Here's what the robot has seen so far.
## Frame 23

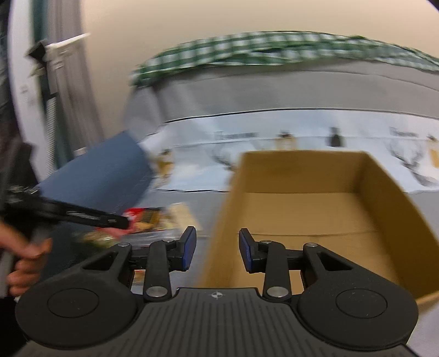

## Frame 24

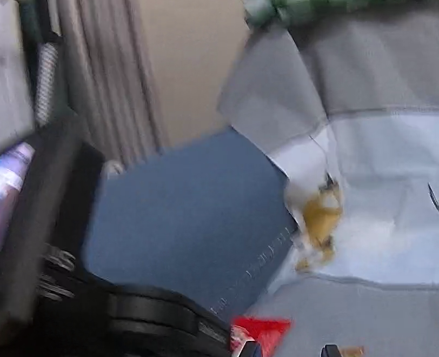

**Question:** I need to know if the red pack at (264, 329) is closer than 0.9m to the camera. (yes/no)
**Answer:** yes

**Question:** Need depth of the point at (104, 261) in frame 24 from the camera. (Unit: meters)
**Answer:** 0.303m, roughly.

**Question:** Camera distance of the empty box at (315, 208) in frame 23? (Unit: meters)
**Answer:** About 0.368m.

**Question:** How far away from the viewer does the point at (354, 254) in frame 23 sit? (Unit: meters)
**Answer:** Around 0.251m.

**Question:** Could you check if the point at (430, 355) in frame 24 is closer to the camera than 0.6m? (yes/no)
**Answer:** yes

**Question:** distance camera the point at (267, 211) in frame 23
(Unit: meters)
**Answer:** Somewhere near 0.390m.

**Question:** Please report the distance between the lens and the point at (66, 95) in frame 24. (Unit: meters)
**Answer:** Around 0.778m.

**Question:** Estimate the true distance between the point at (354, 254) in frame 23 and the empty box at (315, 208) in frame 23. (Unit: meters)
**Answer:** Around 0.133m, point to point.

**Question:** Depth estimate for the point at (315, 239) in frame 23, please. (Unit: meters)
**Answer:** About 0.304m from the camera.

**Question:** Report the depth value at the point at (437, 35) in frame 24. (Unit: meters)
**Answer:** Looks like 0.484m.

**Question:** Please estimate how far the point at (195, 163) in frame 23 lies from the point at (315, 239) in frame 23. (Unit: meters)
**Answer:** Roughly 0.463m in a straight line.

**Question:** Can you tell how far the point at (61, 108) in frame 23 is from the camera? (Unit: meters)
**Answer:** Its depth is about 0.625m.

